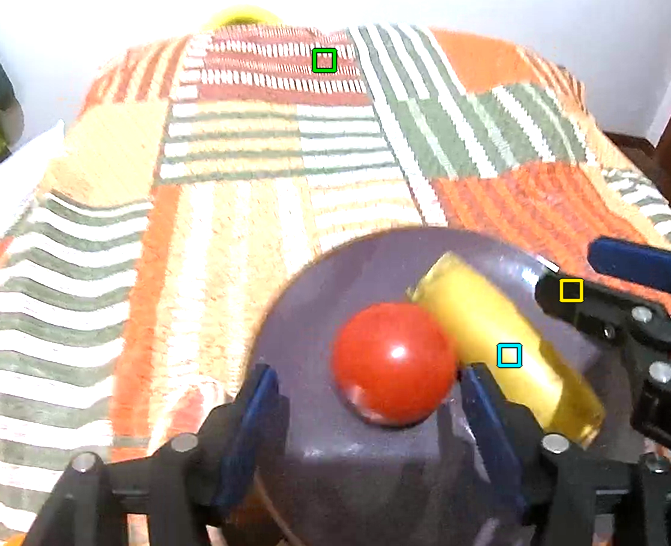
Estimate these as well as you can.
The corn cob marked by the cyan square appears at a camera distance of 13.5 cm.
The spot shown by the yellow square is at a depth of 11.1 cm.
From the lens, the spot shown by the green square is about 37.4 cm away.
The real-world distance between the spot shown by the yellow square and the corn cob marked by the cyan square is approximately 3.9 cm.
